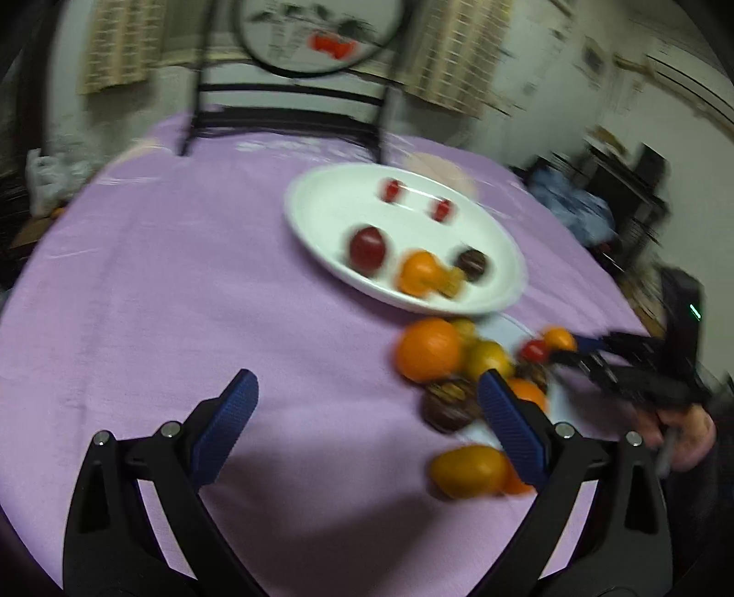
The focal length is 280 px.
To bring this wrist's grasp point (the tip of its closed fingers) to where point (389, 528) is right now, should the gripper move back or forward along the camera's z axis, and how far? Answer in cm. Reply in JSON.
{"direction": "back", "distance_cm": 1.8}

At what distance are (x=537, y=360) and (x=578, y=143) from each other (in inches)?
70.29

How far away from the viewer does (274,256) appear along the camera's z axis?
0.231 m

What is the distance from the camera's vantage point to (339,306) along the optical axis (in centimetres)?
21.5

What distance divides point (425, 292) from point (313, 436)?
0.136 meters

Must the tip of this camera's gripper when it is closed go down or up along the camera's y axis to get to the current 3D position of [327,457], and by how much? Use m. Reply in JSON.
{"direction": "down", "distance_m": 0.057}

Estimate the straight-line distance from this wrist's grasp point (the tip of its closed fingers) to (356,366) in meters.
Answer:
0.055

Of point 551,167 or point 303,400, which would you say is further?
point 551,167

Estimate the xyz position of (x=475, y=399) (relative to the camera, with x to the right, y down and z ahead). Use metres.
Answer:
(0.070, 0.069, 0.163)

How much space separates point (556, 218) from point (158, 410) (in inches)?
29.82

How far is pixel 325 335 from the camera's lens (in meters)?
0.193

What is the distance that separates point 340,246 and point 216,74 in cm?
101.6

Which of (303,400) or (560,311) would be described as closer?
(303,400)

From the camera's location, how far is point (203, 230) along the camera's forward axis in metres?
0.228

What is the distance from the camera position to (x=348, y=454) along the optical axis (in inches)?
5.53

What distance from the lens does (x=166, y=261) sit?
19.0cm

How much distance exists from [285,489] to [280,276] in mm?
157

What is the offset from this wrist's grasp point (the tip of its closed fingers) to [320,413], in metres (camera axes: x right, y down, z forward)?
(-0.027, 0.037, 0.024)

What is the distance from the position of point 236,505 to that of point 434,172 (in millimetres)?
540

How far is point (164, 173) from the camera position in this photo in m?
0.275

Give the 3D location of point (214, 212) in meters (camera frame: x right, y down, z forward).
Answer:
(-0.156, -0.081, 0.249)

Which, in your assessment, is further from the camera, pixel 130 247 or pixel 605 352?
pixel 605 352

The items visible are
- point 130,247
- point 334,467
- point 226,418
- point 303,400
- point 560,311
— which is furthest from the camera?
point 560,311

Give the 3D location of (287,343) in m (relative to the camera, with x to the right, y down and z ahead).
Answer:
(-0.053, 0.034, 0.180)

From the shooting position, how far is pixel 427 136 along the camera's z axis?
1.103 m

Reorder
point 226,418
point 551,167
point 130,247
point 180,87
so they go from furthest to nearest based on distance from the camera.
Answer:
1. point 551,167
2. point 180,87
3. point 130,247
4. point 226,418

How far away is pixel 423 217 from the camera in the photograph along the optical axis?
0.343m
